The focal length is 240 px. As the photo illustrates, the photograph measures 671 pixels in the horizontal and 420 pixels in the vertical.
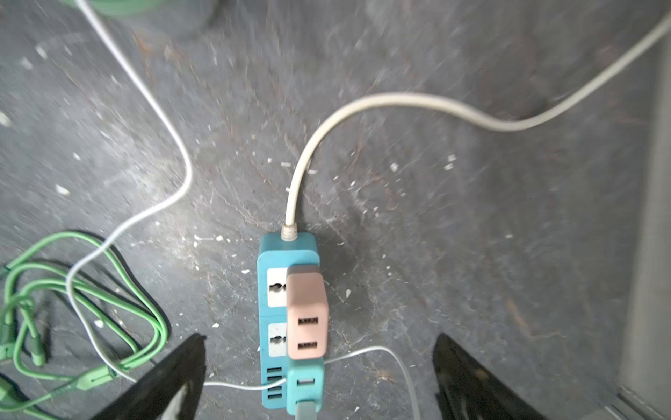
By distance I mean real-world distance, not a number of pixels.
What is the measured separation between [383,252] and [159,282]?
8.00 inches

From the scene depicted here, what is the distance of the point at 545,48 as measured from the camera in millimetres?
190

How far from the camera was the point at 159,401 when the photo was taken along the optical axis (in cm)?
6.0

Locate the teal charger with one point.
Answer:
(304,386)

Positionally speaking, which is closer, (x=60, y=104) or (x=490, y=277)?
(x=60, y=104)

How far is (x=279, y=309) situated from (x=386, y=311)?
4.76 inches

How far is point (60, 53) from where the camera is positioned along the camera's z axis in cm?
14.8

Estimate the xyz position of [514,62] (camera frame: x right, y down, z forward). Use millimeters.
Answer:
(155, -112, 190)

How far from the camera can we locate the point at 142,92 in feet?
0.525

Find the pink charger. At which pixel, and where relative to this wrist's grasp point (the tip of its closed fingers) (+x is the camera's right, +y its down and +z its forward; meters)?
[306, 313], offset (-0.011, 0.008, 0.048)

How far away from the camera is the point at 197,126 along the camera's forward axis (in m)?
0.171

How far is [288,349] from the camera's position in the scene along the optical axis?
0.152 meters

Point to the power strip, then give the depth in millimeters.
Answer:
[287,247], 182 millimeters

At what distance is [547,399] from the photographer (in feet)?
1.140

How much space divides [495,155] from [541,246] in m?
0.123

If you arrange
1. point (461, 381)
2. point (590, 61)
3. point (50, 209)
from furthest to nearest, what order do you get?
point (590, 61), point (50, 209), point (461, 381)

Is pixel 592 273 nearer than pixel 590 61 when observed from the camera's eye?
No

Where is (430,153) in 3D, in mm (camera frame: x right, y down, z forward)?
(93, -46, 203)

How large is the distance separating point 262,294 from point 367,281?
0.104 m

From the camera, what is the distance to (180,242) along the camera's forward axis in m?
0.196

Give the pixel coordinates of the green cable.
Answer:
(84, 291)
